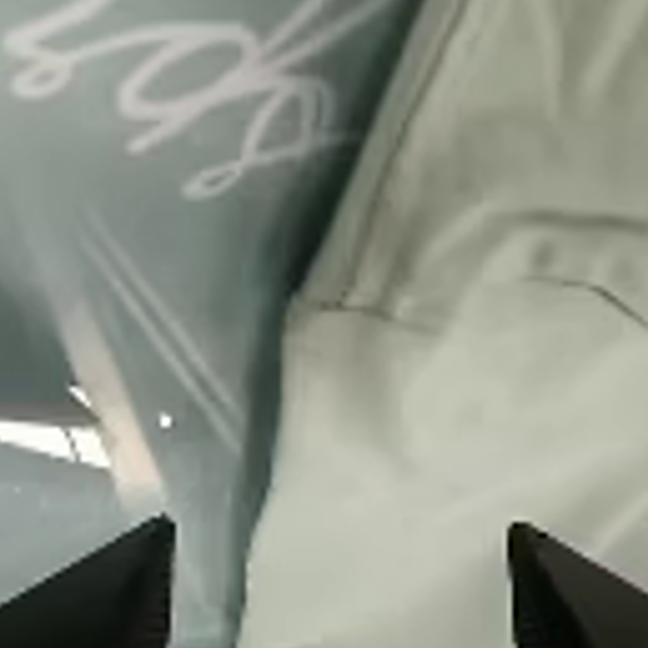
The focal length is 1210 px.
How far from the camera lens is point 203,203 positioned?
0.520ft

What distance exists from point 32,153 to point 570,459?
167mm

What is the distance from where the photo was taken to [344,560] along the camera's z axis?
0.767ft

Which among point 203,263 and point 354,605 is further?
point 354,605

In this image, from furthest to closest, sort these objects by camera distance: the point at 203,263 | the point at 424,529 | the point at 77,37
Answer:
the point at 424,529 > the point at 203,263 > the point at 77,37

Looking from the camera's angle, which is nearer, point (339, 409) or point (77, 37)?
point (77, 37)

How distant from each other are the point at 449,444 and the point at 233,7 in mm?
117

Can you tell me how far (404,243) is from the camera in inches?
7.40

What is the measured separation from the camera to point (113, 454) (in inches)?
7.02

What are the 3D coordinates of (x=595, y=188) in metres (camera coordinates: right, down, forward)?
(0.048, -0.024, 0.214)

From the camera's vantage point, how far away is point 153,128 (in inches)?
5.76

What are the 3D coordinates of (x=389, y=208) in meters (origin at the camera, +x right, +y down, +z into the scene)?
(0.010, -0.017, 0.180)

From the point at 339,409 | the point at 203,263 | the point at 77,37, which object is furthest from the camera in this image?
the point at 339,409

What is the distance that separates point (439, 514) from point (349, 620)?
0.029m

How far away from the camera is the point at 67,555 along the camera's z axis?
0.187 metres

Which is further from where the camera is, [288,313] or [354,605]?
[354,605]

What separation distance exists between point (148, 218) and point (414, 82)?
1.60 inches

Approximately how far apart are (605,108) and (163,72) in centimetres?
8.8

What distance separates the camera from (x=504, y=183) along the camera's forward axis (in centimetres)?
19.8

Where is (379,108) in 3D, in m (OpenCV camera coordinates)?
(0.008, -0.029, 0.166)

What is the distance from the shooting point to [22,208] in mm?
143

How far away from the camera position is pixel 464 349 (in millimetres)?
219

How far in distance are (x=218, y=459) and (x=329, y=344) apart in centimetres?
2.6
